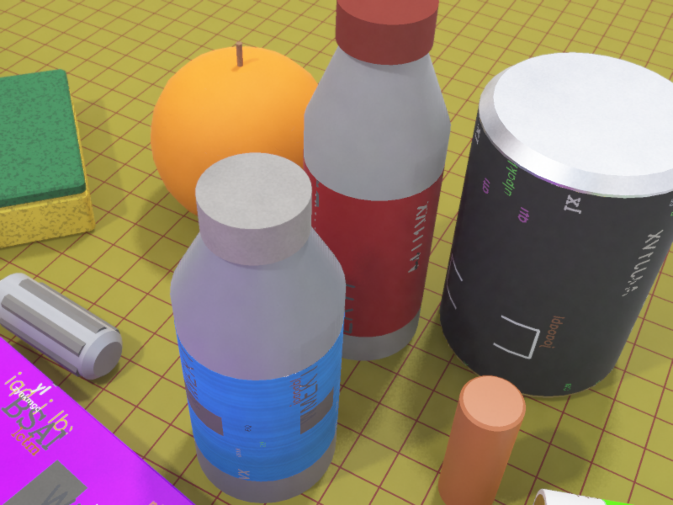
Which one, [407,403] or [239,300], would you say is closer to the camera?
[239,300]

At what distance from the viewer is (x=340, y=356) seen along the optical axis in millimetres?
251

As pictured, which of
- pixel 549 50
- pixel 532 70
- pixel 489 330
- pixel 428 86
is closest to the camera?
pixel 428 86

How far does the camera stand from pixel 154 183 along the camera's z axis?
0.392 m

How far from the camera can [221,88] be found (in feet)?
1.062

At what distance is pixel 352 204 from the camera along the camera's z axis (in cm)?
26.4

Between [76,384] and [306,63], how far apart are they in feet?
0.792

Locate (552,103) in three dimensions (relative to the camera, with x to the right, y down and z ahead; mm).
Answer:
(69, -47, 259)

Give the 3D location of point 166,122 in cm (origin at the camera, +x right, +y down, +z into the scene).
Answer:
(-6.9, -5.3, 33.1)

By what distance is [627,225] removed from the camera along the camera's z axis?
244 mm

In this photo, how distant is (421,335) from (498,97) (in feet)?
0.365

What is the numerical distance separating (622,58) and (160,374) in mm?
337

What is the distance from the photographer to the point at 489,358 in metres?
0.303

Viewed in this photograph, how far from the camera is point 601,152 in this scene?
0.242m

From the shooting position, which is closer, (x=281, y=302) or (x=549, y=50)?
(x=281, y=302)

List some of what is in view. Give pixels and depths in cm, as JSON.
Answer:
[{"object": "bottle", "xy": [260, 331], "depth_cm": 21.7}, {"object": "can", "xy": [559, 220], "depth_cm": 24.6}]

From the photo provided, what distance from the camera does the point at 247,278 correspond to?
21.2 centimetres

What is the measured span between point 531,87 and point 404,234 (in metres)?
0.064
